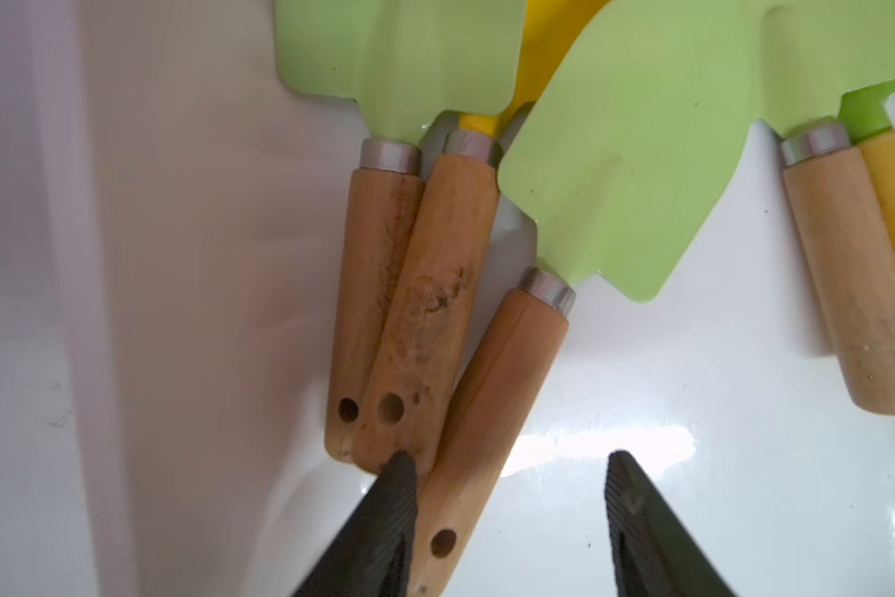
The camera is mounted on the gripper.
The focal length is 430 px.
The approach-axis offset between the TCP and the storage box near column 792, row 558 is 3.0 centimetres.
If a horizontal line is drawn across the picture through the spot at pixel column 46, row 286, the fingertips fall below it.
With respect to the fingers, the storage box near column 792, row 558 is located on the right.
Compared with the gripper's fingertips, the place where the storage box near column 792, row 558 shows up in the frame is lower.
